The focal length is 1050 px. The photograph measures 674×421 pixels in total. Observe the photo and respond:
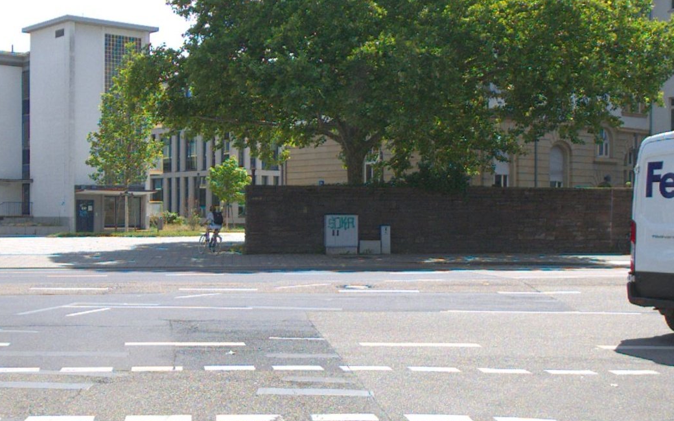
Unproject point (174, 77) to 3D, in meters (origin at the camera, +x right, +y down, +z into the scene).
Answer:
(-6.13, -4.80, 39.11)

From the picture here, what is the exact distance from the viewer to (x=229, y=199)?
261 feet

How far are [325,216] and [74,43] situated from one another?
32933 mm

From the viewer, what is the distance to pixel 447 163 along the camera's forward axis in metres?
46.9

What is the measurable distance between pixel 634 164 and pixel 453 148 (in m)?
28.4

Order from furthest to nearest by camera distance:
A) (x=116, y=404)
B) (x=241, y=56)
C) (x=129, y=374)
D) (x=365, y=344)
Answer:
(x=241, y=56)
(x=365, y=344)
(x=129, y=374)
(x=116, y=404)

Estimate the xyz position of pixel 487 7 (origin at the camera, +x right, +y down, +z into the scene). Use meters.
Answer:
(4.67, -6.06, 33.35)

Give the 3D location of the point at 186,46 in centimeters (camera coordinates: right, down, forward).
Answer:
(-568, -593, 3942)

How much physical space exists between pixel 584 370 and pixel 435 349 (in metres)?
1.80

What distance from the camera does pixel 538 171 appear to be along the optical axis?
55.4 m

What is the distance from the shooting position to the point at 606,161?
197 feet

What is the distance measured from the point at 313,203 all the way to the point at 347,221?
133cm

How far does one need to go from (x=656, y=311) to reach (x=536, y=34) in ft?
67.6

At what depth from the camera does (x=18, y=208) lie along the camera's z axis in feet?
226

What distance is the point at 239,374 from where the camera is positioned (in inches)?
386

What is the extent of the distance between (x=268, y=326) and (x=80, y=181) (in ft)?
174

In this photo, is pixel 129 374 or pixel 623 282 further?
pixel 623 282

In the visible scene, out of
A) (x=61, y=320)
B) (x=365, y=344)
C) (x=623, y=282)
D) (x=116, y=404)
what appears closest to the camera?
(x=116, y=404)

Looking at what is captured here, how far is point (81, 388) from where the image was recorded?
8878 mm

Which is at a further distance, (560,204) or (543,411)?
(560,204)

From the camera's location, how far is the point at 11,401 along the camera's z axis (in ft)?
27.1

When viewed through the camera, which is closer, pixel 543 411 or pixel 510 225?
pixel 543 411

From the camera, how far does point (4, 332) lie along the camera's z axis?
42.3 ft
